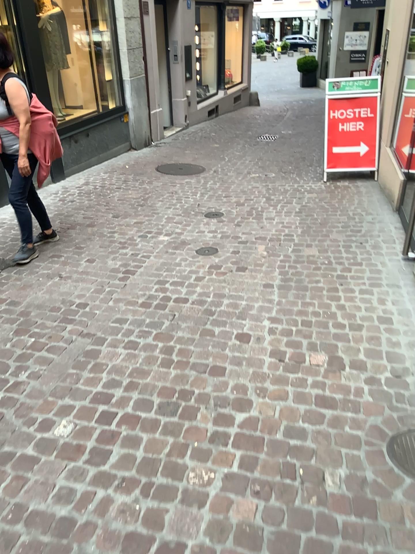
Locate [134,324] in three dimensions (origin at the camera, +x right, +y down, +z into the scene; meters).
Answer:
(-0.44, 0.33, 2.80)

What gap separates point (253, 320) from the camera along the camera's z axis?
281 cm

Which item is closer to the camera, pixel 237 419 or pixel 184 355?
pixel 237 419

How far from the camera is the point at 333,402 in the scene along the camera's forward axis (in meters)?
2.13

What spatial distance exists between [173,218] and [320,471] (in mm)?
3130

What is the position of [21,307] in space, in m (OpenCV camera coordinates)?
(-1.21, 0.24, 3.00)

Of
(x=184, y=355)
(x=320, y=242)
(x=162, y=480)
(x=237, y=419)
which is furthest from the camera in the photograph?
(x=320, y=242)

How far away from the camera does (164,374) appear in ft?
7.75

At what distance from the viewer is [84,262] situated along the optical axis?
3.65 meters

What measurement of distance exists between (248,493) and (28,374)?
51.1 inches

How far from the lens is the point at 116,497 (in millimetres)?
1694

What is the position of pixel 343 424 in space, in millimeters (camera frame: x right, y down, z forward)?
(597, 667, 2006)

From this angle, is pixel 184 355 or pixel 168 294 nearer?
pixel 184 355

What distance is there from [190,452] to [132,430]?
0.29 meters

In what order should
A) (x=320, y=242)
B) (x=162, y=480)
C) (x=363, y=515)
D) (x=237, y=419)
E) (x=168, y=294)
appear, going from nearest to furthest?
(x=363, y=515) < (x=162, y=480) < (x=237, y=419) < (x=168, y=294) < (x=320, y=242)

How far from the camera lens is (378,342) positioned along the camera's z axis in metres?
2.55

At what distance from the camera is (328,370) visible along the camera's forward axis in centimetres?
235

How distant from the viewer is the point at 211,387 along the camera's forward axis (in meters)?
2.26

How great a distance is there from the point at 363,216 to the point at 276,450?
2.94m

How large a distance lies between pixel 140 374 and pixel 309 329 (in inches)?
40.0

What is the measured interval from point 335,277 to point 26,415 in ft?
7.15

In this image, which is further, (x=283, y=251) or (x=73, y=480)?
(x=283, y=251)

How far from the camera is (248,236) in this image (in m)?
4.07
